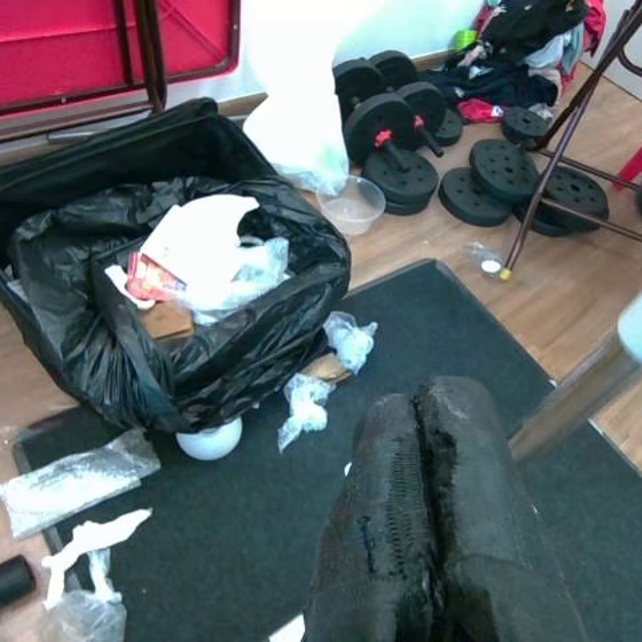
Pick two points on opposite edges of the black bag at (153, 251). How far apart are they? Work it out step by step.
Actual size ≈ 44.8 cm
Edges: (72, 147), (265, 395)
Size in the image = √((265 - 72)² + (395 - 147)²) = 314 px
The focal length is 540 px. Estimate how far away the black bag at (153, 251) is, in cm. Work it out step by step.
Distance from the camera = focal length × actual size / size in the image = 540 × 44.8 / 314 = 77.0 cm
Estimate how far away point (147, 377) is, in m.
0.654
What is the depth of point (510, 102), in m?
1.666
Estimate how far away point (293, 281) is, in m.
0.832
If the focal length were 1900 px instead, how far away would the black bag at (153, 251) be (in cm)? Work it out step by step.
Distance from the camera = focal length × actual size / size in the image = 1900 × 44.8 / 314 = 271.1 cm
